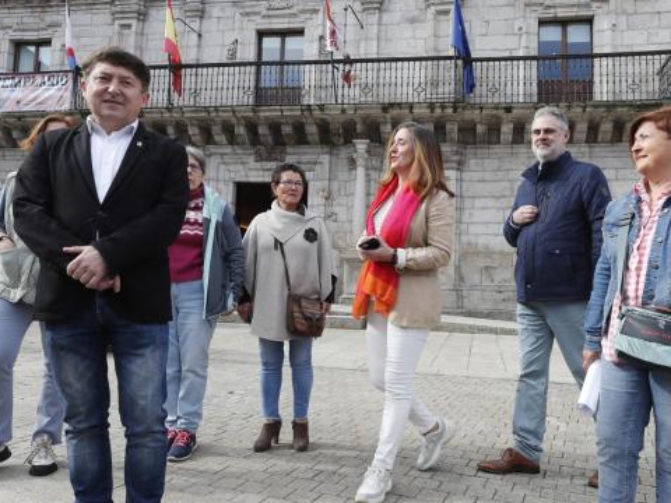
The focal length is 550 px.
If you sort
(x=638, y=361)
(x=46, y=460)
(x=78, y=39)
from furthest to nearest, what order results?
(x=78, y=39) → (x=46, y=460) → (x=638, y=361)

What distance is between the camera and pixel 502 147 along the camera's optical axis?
551 inches

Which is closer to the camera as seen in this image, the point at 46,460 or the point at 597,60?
the point at 46,460

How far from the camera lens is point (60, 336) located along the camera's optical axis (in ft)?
6.96

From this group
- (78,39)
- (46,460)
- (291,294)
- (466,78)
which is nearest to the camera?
(46,460)

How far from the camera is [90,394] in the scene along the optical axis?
2.14 meters

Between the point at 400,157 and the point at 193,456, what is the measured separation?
2140 millimetres

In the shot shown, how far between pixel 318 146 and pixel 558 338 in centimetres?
1230

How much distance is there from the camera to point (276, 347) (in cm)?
367

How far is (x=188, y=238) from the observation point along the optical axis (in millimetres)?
3724

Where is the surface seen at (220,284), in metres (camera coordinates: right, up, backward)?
(-0.77, -0.22, -3.76)

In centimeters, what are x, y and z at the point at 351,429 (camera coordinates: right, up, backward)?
(12, -129, -401)

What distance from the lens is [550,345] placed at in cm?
326

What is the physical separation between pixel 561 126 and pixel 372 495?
233 cm

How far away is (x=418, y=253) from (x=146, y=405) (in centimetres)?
146

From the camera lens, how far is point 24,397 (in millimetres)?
4699

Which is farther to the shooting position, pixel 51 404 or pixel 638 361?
pixel 51 404

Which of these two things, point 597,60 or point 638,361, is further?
point 597,60

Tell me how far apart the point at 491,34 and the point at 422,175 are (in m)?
13.0

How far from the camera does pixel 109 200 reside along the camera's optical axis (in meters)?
2.10

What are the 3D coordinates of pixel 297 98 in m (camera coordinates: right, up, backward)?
(-1.05, 4.21, -15.24)

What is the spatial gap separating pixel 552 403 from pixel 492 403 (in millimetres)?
556

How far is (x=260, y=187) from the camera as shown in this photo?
16156 millimetres
